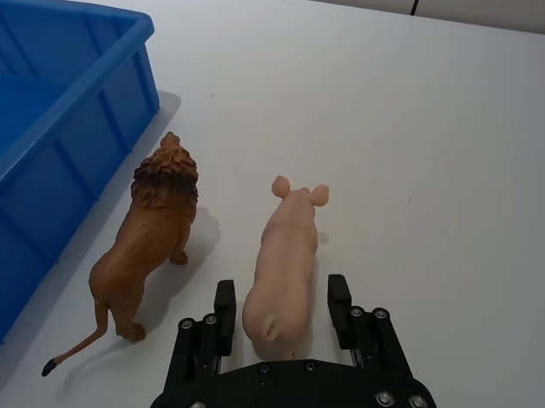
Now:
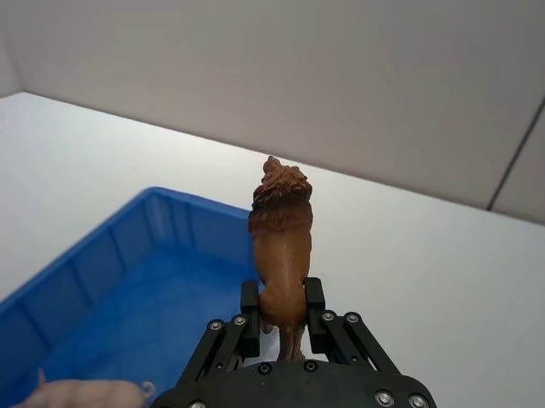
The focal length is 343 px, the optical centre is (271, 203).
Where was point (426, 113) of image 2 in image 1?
out of view
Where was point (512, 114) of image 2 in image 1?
out of view
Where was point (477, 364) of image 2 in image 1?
[381, 157]
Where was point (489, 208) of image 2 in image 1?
[412, 12]
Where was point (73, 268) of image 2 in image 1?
out of view
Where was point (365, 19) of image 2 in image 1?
out of view
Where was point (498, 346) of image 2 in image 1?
[406, 138]
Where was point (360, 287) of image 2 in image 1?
[254, 100]
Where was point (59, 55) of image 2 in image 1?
out of view
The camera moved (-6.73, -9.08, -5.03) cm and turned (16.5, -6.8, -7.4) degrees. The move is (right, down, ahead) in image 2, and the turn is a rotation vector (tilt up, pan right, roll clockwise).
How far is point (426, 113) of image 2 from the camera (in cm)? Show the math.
Match in image 1: out of view, so can't triangulate
Depth by eye ~ 45.3 cm
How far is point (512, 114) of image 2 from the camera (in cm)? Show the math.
Match in image 1: out of view, so can't triangulate
Depth by eye ~ 41.1 cm
